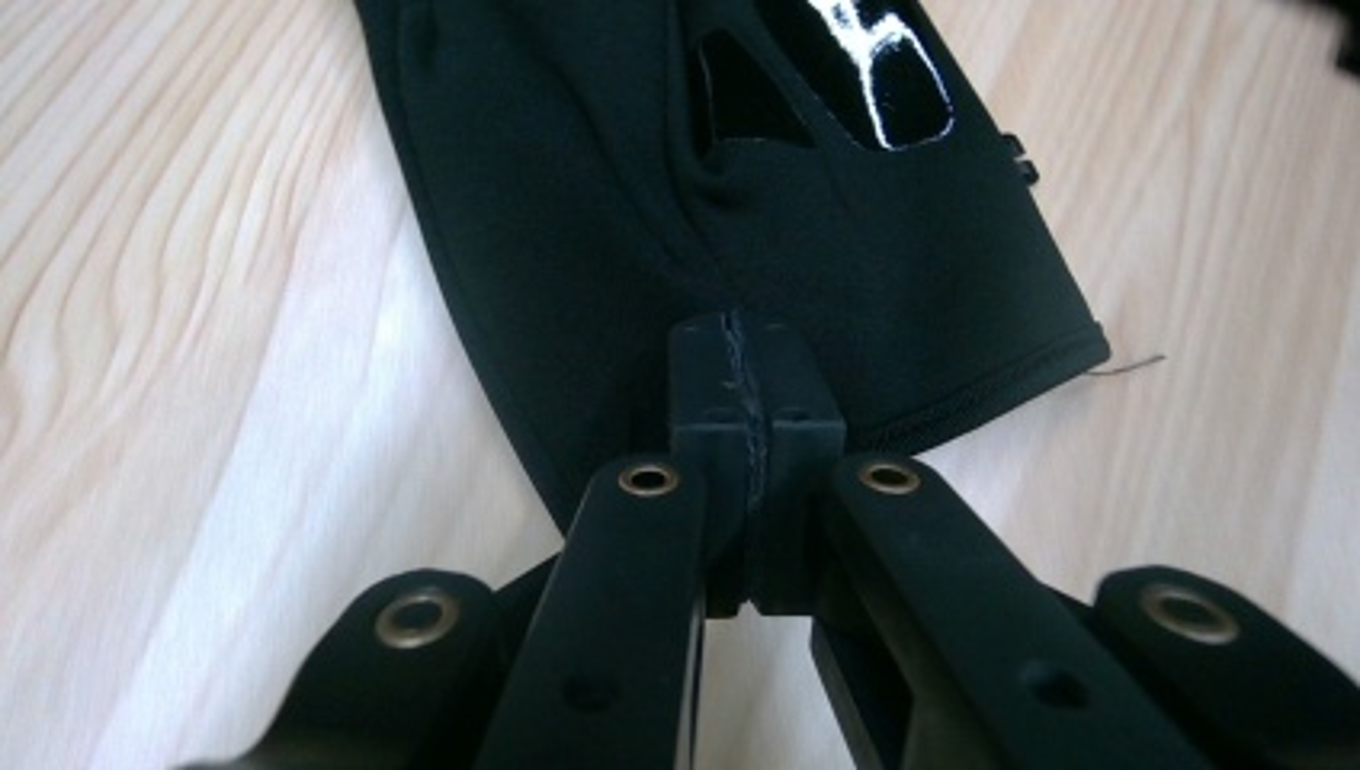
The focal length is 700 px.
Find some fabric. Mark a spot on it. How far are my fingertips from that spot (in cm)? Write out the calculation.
Where the fingertips would meet: pixel (742, 397), depth: about 11.2 cm
Fabric: pixel (681, 158), depth: about 11.4 cm
Forward = object depth - fingertip depth = 11.4 - 11.2 = 0.2 cm
Right of the fingertips: about -1.0 cm
Down from the fingertips: about -3.9 cm
Total distance = sqrt(forward^2 + right^2 + down^2) = sqrt(0.2^2 + (-1.0)^2 + (-3.9)^2) = 4.0 cm
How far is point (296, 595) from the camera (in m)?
0.103
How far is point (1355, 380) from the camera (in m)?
0.127
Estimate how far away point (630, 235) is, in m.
0.108
